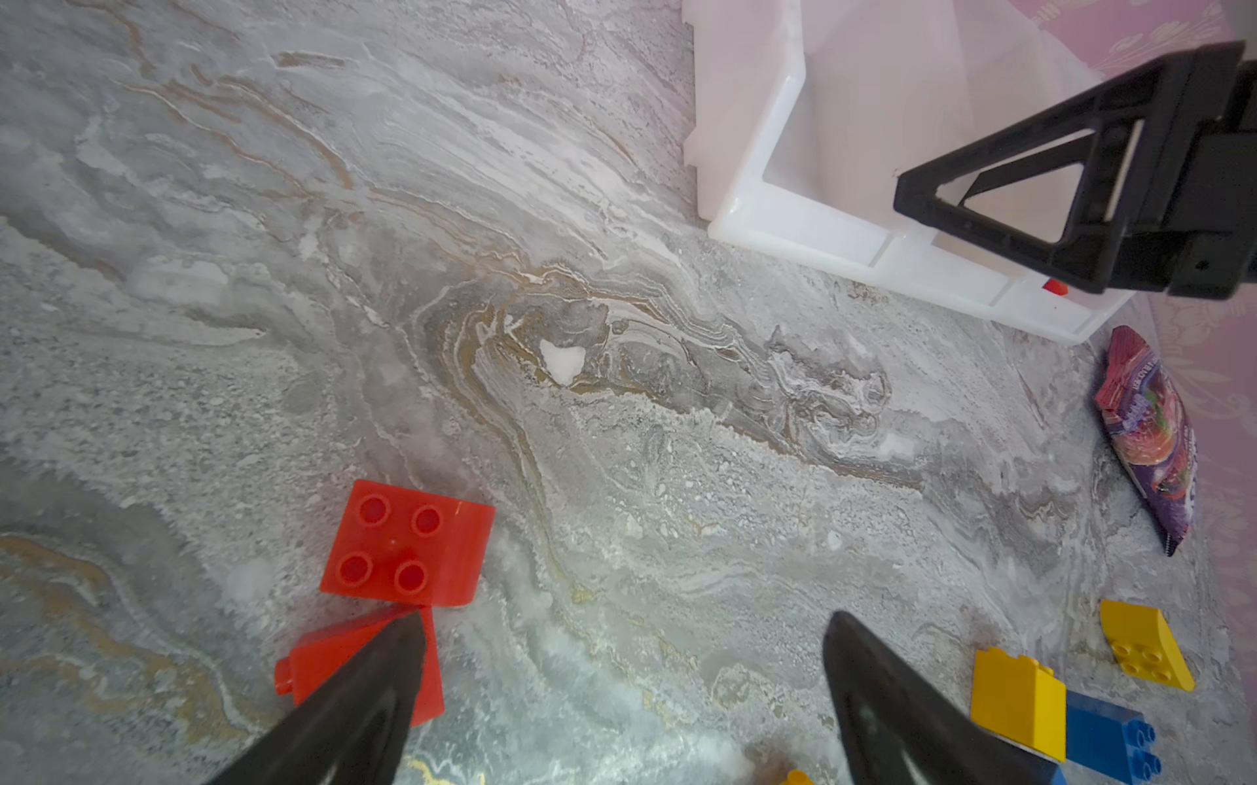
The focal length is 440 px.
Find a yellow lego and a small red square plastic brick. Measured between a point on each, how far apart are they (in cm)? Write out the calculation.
Yellow lego: pixel (1019, 693), depth: about 25.7 cm
Small red square plastic brick: pixel (412, 541), depth: about 14.4 cm
Difference across the image: about 32.3 cm
Depth difference = 25.7 - 14.4 = 11.3 cm
Straight-line distance = sqrt(difference across the image^2 + depth difference^2) = sqrt(32.3^2 + 11.3^2) = 34.2 cm
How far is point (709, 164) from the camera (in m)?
0.23
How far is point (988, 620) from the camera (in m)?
0.29
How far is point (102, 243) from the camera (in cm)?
13.7
